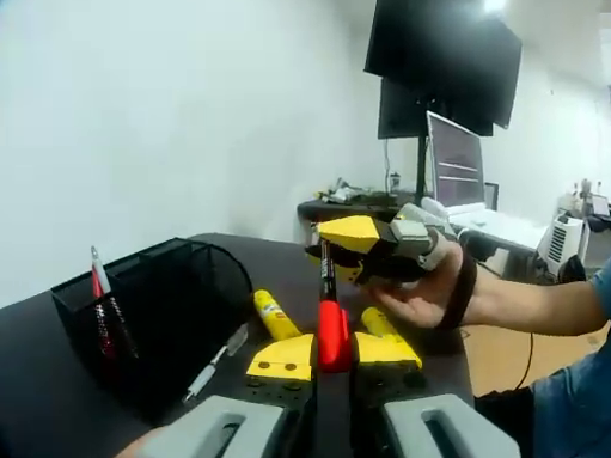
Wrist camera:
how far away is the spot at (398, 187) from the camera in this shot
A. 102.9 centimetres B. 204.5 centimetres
B. 204.5 centimetres
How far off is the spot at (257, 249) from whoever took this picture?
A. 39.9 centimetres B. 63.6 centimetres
B. 63.6 centimetres
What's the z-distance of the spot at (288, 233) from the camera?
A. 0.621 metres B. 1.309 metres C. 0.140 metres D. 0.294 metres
B. 1.309 metres
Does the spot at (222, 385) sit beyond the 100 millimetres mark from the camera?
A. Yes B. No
A. Yes
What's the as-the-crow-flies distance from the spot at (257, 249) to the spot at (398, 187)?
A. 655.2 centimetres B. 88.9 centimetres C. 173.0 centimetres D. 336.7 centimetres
C. 173.0 centimetres
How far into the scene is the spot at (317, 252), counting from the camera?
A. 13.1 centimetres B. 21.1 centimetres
B. 21.1 centimetres
